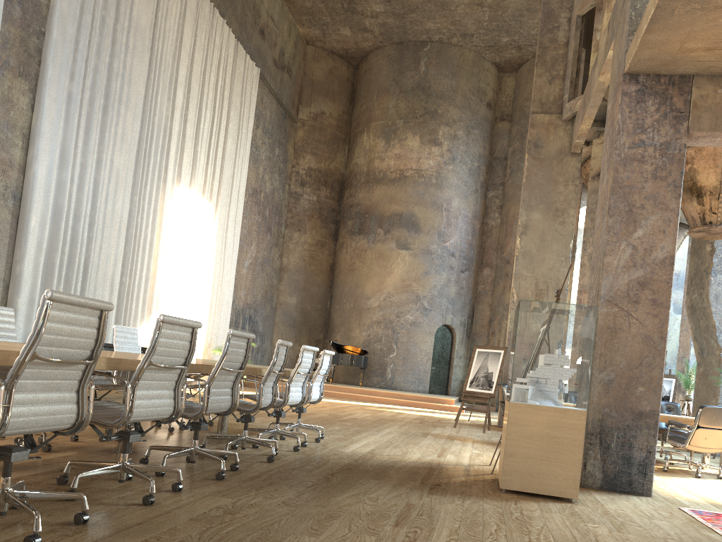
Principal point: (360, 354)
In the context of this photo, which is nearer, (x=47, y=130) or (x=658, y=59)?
(x=658, y=59)

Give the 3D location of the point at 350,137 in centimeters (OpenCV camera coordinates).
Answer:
(-36, -760, 2172)

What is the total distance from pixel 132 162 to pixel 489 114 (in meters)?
13.4

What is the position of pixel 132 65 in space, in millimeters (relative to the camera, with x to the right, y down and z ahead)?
(-4169, -5272, 11292)

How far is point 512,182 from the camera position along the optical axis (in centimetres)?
2049

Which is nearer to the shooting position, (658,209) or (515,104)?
(658,209)

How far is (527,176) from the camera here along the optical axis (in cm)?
1272

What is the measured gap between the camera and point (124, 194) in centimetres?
1147

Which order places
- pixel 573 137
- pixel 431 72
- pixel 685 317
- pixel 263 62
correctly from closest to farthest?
pixel 573 137, pixel 685 317, pixel 263 62, pixel 431 72

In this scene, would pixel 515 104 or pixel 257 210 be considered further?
pixel 515 104

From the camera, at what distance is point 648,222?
18.6 feet

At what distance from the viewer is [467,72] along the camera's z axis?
2006 cm

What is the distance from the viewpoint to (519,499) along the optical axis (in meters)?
4.71

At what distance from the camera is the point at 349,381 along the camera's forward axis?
66.1 feet

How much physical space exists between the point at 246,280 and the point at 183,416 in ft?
46.7

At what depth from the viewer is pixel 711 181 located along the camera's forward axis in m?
9.49

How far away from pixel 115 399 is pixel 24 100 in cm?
459

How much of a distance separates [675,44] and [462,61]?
16.3 meters

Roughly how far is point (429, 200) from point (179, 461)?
649 inches

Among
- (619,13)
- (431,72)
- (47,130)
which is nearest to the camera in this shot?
(619,13)

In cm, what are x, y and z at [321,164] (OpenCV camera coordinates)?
(-134, -653, 2124)

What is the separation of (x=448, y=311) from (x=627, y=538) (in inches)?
648

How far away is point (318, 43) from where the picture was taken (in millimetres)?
20766
